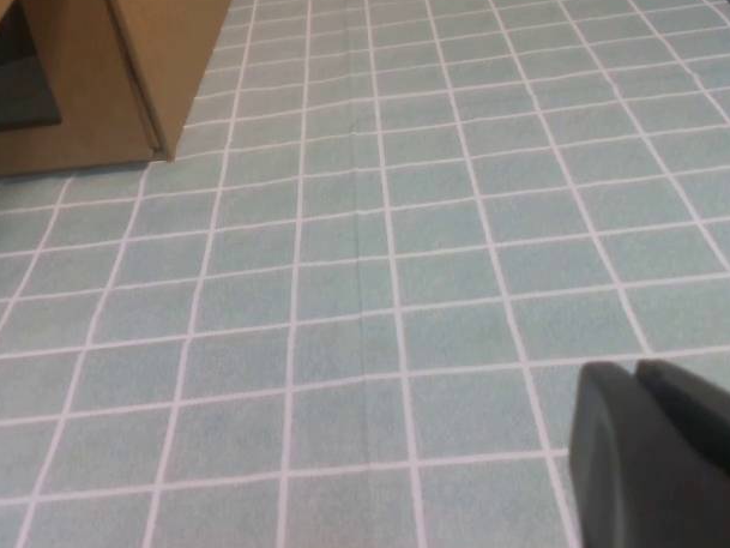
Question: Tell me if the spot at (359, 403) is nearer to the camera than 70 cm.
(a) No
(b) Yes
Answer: b

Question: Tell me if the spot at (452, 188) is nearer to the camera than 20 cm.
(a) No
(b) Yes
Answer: a

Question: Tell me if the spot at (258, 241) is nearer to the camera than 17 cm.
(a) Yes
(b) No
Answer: b

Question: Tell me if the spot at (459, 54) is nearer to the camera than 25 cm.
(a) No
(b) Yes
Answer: a

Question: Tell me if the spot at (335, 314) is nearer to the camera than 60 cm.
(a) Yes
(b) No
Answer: a

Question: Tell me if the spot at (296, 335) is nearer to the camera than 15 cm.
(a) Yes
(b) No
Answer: b

